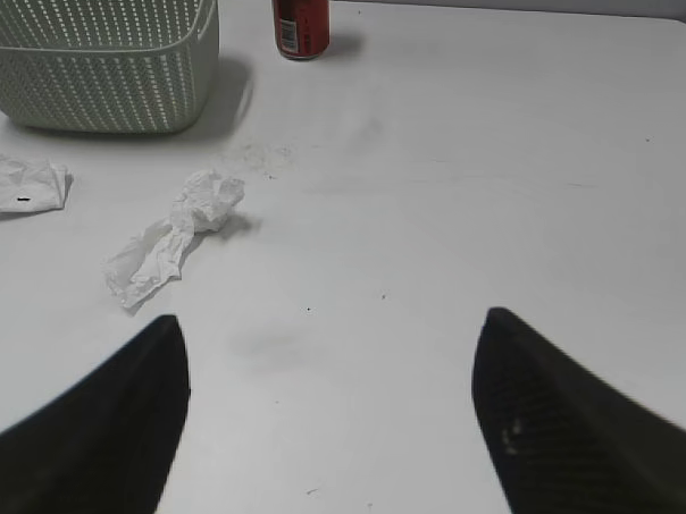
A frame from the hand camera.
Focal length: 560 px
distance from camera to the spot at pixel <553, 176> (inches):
18.1
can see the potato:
false
